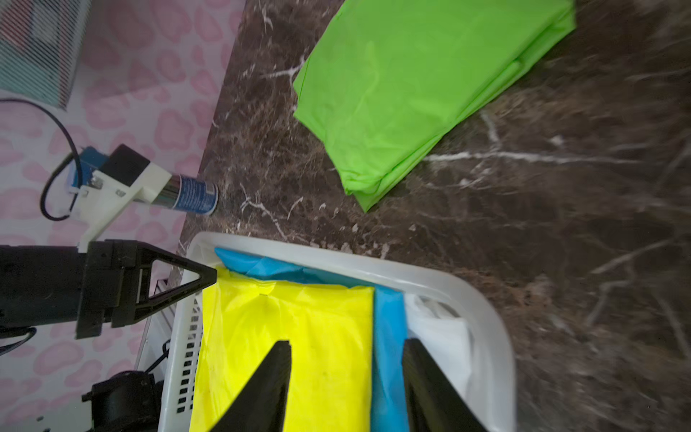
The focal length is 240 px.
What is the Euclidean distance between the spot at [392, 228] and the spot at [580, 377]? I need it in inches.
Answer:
Roughly 6.9 in
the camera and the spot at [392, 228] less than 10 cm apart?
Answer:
No
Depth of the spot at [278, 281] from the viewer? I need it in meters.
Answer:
Roughly 0.216 m
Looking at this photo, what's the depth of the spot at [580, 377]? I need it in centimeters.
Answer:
Roughly 16.8 cm
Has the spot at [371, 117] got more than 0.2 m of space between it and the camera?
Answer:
Yes
